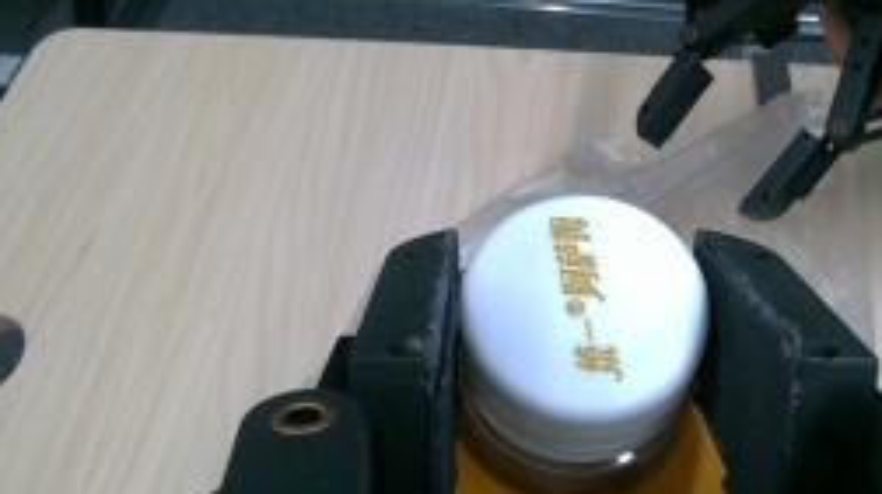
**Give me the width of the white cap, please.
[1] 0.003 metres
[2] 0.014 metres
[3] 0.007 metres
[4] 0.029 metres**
4

